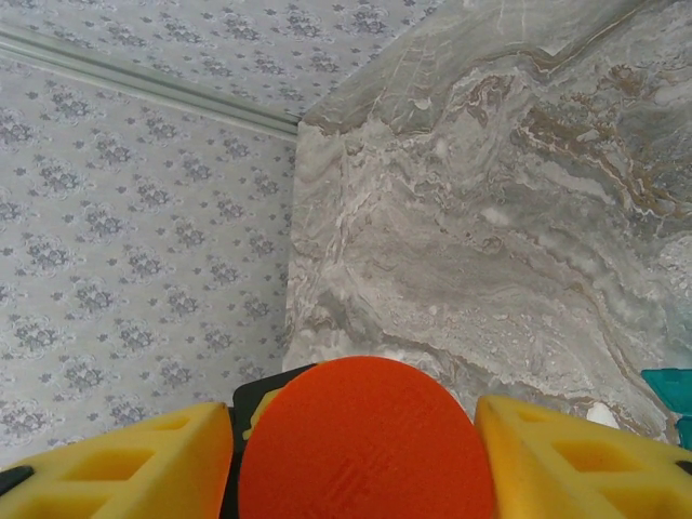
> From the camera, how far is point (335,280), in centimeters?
Roughly 60.5 cm.
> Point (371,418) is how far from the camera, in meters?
Maybe 0.086 m.
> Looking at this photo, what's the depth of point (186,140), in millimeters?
The depth is 728 mm.
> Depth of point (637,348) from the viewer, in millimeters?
It's roughly 274 mm from the lens.
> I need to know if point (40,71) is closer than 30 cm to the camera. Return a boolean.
False
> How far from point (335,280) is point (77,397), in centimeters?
Roughly 41.6 cm.
